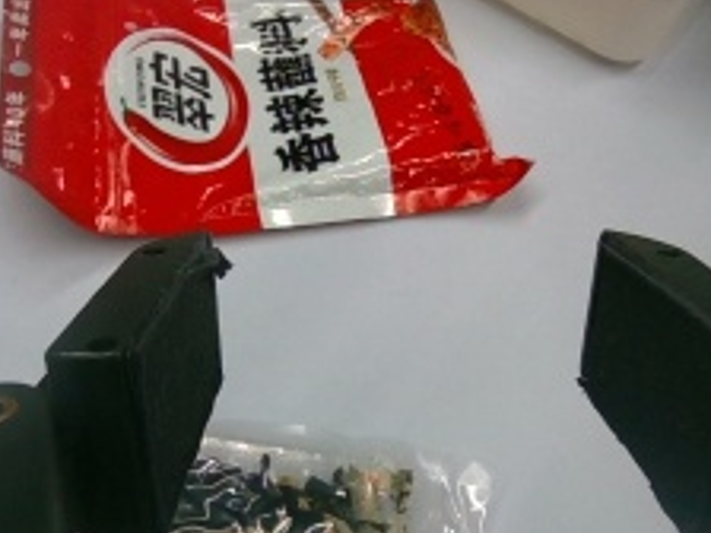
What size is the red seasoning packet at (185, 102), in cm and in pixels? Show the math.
Real span ≈ 20.4 cm
Edge pixels: (2, 78), (490, 144)
Span in pixels = √((490 − 2)² + (144 − 78)²) = 492 px
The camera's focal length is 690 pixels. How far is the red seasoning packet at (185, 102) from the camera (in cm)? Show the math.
Depth = focal length × real span / span in pixels = 690 × 20.4 / 492 = 28.6 cm
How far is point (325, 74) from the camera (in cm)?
32.8
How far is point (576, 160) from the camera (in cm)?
33.6
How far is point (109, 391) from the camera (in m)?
0.076
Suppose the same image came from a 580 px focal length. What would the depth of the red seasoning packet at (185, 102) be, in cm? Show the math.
Depth = focal length × real span / span in pixels = 580 × 20.4 / 492 = 24.0 cm
